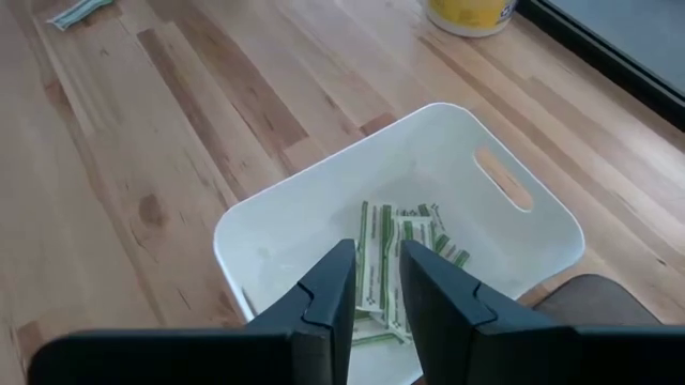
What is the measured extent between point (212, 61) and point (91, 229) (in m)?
0.206

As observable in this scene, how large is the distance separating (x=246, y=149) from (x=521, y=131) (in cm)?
26.9

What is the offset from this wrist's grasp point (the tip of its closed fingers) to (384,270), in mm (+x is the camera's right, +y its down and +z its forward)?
(17, 40, 152)

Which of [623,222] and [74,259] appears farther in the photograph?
[623,222]

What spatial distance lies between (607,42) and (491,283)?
32.4 cm

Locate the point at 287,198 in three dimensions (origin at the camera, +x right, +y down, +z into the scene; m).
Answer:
(-0.040, 0.004, 0.229)

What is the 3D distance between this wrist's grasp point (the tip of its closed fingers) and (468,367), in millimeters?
52

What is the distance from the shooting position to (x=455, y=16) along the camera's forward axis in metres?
0.385

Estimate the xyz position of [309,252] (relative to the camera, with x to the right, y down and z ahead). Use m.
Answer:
(-0.030, 0.047, 0.271)

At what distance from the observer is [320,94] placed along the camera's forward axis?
1.168ft

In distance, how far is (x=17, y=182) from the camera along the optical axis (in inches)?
11.69

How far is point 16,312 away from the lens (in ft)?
0.814

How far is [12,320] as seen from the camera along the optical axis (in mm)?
246

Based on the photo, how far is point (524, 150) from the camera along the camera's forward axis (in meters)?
0.332

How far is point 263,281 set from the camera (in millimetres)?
259

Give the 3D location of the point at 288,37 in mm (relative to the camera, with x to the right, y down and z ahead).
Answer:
(-69, -177, 395)

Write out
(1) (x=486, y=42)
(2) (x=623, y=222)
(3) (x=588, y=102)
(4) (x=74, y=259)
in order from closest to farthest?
(4) (x=74, y=259) → (2) (x=623, y=222) → (3) (x=588, y=102) → (1) (x=486, y=42)

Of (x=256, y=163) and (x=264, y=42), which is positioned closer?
(x=256, y=163)

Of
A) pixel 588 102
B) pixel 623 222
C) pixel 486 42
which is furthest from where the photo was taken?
pixel 486 42

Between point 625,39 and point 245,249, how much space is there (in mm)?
472

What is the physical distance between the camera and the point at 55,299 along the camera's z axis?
0.253m

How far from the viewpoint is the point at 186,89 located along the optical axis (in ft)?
1.160

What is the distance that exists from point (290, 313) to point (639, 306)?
215mm

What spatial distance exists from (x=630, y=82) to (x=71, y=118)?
57.6 cm

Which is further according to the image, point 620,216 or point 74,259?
point 620,216

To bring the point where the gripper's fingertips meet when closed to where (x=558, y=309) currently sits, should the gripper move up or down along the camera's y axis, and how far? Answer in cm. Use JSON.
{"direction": "down", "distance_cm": 5.0}

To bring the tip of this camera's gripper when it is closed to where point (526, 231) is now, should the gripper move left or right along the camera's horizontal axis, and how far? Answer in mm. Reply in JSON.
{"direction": "right", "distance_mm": 116}
